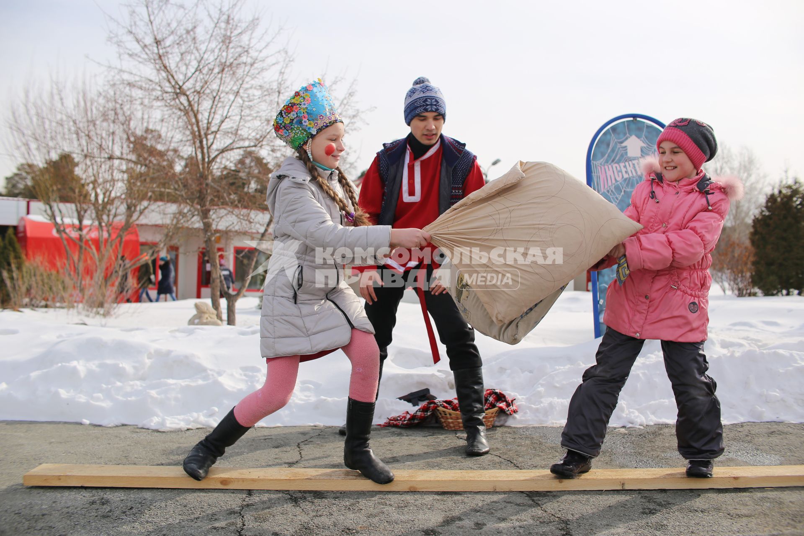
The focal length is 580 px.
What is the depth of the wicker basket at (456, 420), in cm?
351.2
